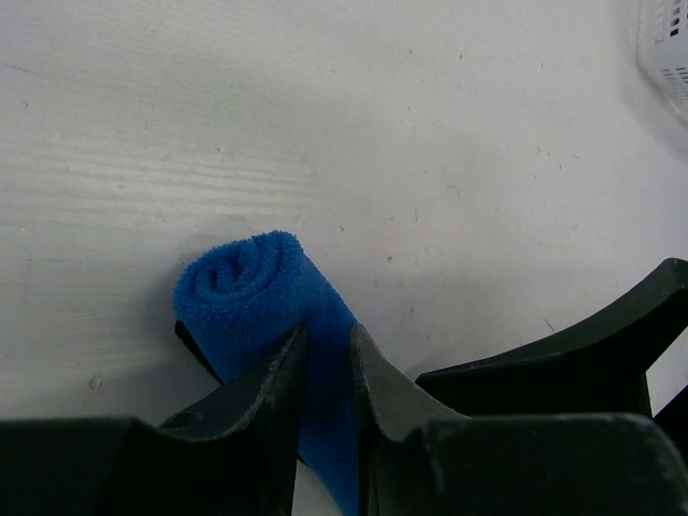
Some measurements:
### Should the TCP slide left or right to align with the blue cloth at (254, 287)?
left

